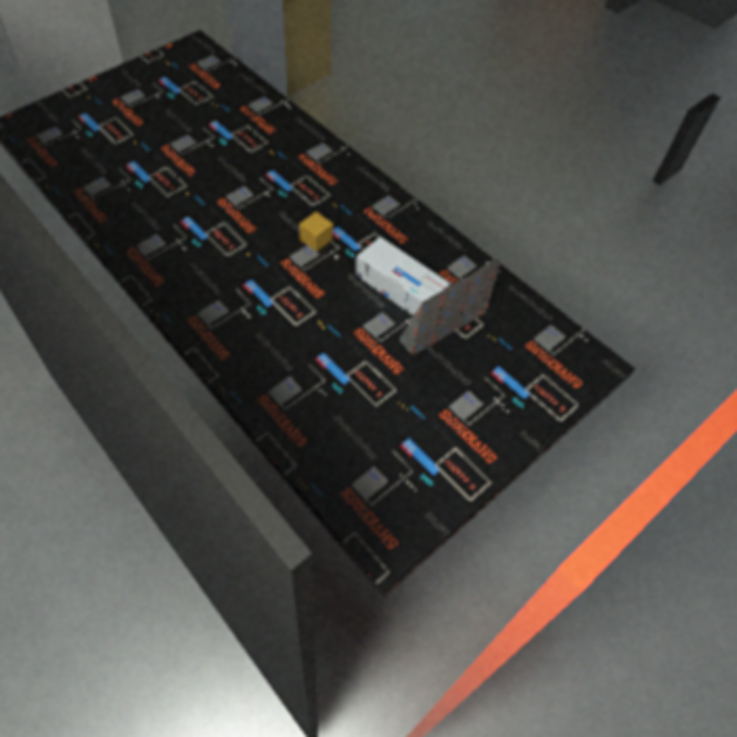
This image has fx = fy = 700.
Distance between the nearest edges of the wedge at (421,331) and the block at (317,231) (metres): 0.246
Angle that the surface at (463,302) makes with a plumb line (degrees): 0
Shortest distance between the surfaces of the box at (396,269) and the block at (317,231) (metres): 0.091
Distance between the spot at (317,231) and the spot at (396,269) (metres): 0.170
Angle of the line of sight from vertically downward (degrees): 32
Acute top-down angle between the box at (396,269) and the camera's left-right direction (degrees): 41
